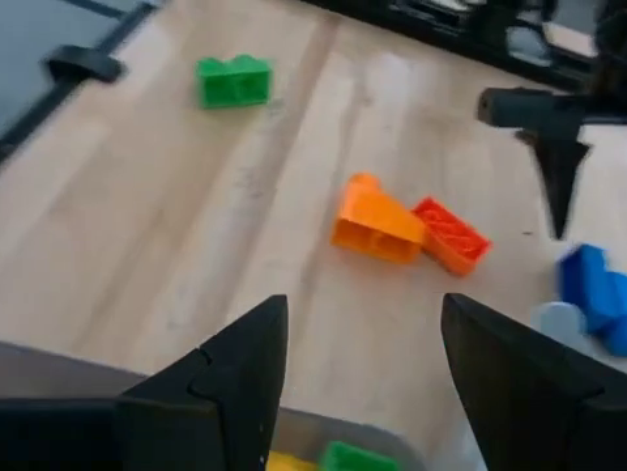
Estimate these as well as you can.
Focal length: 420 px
Who's closer to the camera, the spot at (x=21, y=203) or the spot at (x=359, y=17)?
Comparing how far the spot at (x=21, y=203) and the spot at (x=359, y=17) are from the camera, the nearer is the spot at (x=21, y=203).
Who's closer to the camera, the spot at (x=503, y=327) or the spot at (x=338, y=43)?
Comparing how far the spot at (x=503, y=327) and the spot at (x=338, y=43) are from the camera, the nearer is the spot at (x=503, y=327).
Who's closer to the camera, the spot at (x=303, y=196) or the spot at (x=380, y=319)?
Comparing how far the spot at (x=303, y=196) and the spot at (x=380, y=319) are from the camera, the nearer is the spot at (x=380, y=319).
depth from camera for the spot at (x=482, y=84)
Along the camera's viewing axis, the spot at (x=482, y=84) is 0.489 m out.
Checking: how far is the spot at (x=21, y=203) from the spot at (x=482, y=84)?
Measured in 3D, the distance from the spot at (x=21, y=203) to the spot at (x=482, y=84) is 0.470 m.
